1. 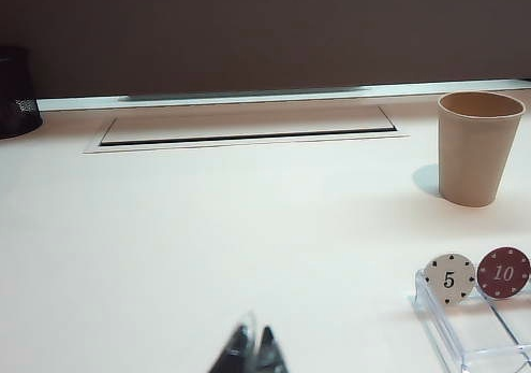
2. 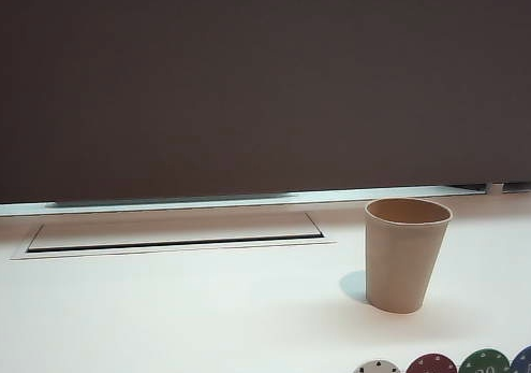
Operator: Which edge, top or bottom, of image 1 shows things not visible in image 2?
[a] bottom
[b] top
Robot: [a]
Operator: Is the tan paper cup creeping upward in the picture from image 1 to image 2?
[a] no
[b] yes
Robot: [a]
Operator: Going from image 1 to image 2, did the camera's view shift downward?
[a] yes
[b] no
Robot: [b]
